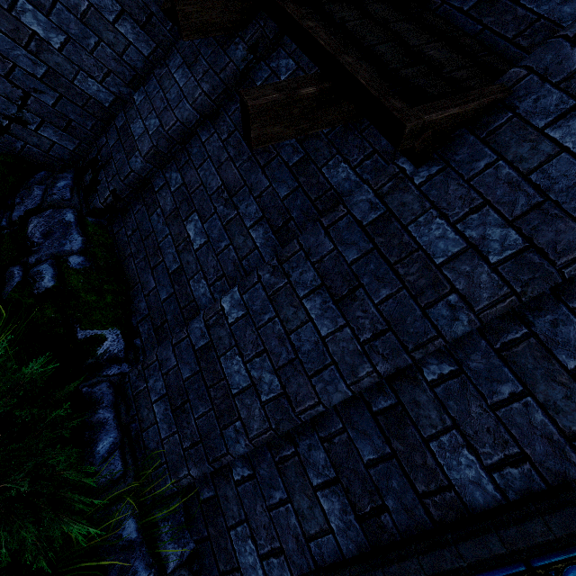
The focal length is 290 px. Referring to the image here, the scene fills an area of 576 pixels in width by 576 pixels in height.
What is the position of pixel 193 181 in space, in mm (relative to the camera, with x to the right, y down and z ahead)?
(-945, -1062, 2867)

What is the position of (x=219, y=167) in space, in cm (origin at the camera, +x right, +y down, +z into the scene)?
(-65, -114, 273)

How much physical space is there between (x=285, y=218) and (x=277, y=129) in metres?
0.64

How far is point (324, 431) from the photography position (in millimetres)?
1827

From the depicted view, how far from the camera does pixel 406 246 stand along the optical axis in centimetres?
160

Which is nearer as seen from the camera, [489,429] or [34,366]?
[489,429]

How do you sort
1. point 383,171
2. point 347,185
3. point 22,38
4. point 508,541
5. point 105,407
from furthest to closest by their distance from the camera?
1. point 22,38
2. point 105,407
3. point 347,185
4. point 383,171
5. point 508,541

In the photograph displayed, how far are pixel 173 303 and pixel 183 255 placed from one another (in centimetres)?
47

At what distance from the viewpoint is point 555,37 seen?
147 centimetres

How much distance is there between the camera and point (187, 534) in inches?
83.2

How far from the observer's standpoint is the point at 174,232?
9.37 ft

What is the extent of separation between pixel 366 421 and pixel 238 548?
50.3 inches

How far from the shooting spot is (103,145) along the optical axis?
3.43 meters

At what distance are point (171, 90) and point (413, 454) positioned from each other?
3767 mm

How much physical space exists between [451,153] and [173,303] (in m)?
2.41

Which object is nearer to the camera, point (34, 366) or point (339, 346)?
point (339, 346)

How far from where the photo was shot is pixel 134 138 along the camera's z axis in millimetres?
3131

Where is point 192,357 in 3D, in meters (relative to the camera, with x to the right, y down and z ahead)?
(-0.72, 0.53, 2.17)

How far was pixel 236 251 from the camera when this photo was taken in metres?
2.44

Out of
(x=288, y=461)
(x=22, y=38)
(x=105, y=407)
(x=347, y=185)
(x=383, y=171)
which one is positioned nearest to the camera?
(x=383, y=171)

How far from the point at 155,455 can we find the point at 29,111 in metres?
3.83

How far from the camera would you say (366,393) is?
175 centimetres

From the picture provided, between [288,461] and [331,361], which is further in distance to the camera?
[288,461]
